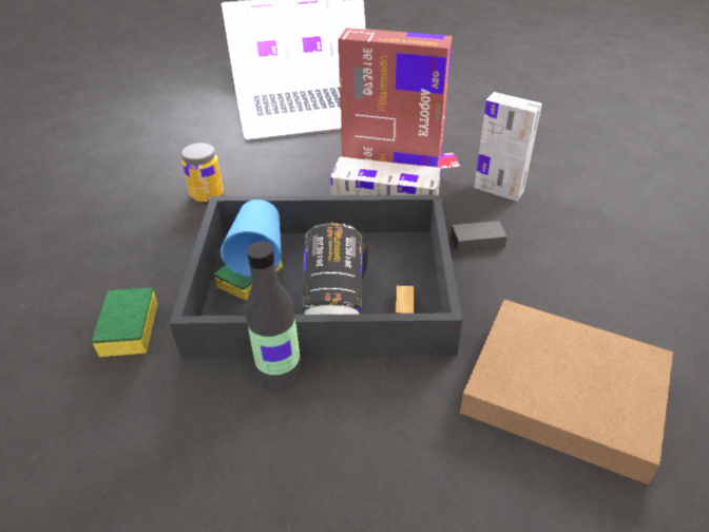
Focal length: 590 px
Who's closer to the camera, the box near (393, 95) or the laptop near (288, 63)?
The box
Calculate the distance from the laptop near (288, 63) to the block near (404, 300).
825 millimeters
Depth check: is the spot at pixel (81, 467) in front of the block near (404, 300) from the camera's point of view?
Yes
